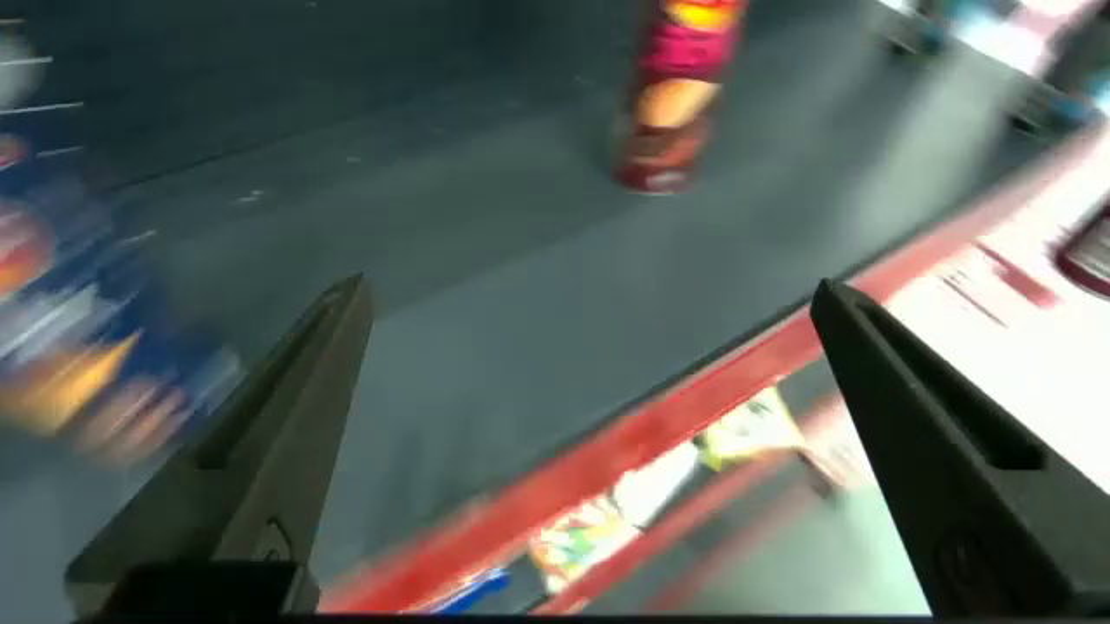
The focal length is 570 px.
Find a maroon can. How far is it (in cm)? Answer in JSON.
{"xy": [665, 136], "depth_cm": 41.0}
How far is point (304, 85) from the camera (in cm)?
38.3
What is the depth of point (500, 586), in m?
0.633
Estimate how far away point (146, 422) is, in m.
0.278
